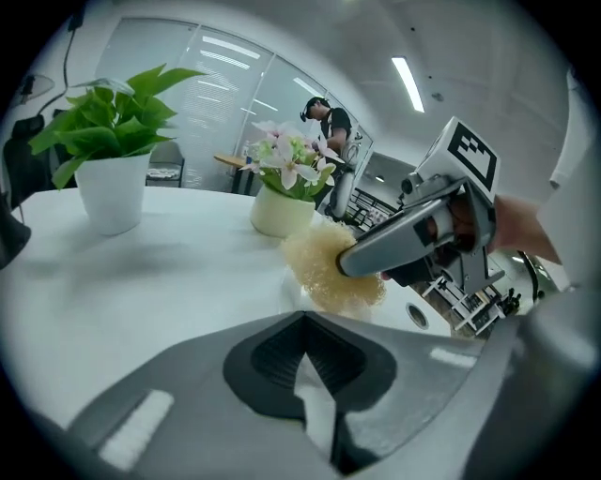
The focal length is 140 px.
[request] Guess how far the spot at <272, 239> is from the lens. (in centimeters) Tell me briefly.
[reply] 24.6 cm or so.
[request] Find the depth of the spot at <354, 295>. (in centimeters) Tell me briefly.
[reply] Looks like 12.0 cm.
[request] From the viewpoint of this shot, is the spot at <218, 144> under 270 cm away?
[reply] yes
